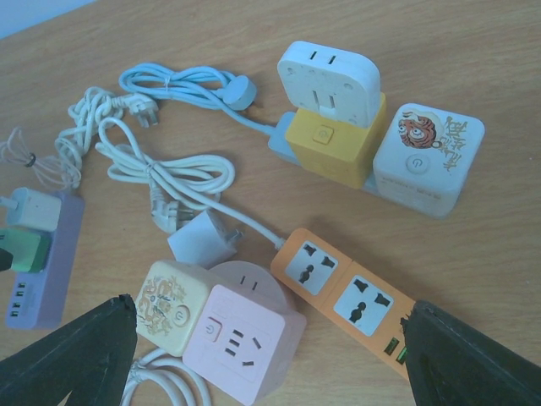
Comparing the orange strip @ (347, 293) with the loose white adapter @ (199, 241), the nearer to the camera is the orange strip.
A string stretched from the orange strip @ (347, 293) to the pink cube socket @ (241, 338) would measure 0.091 meters.
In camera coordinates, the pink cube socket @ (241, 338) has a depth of 0.218 meters.
